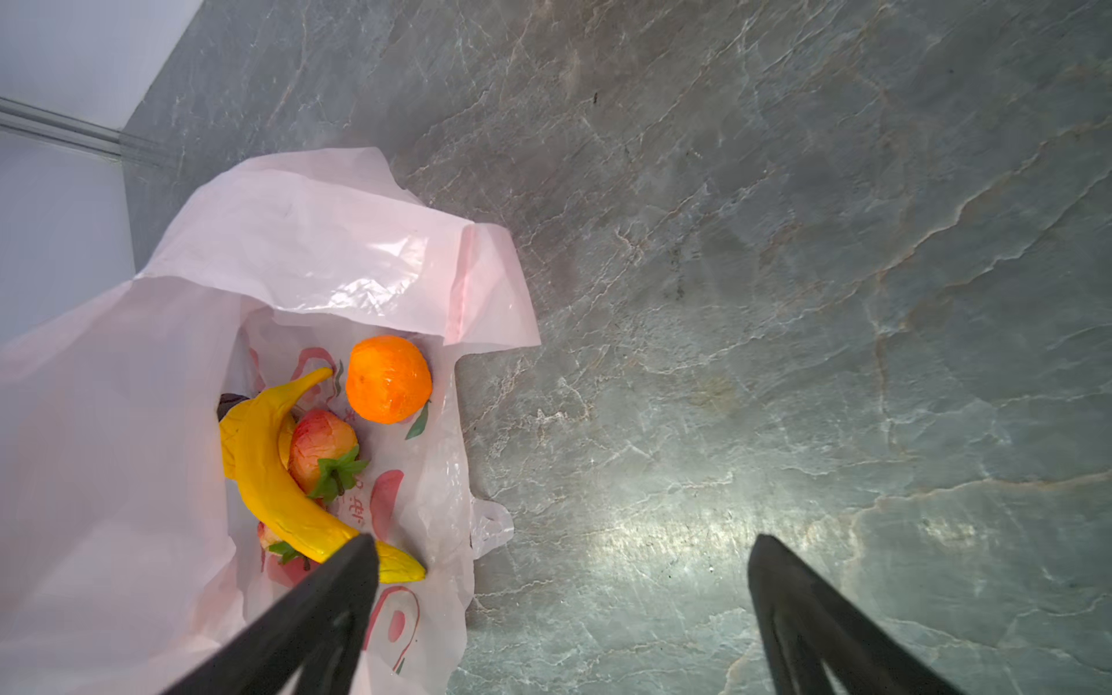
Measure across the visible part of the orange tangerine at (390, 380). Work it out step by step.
True size ≈ 5.7 cm
Edges: (346, 380), (431, 380)
Apparent size = 431 − 346 = 85 px
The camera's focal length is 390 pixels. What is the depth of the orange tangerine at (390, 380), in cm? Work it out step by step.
Distance = focal length × true size ÷ apparent size = 390 × 5.7 ÷ 85 = 26.2 cm
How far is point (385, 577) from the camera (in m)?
0.27
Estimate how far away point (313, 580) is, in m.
0.08
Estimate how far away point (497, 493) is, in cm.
26.2
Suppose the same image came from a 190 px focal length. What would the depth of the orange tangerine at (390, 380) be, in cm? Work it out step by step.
Distance = focal length × true size ÷ apparent size = 190 × 5.7 ÷ 85 = 12.7 cm
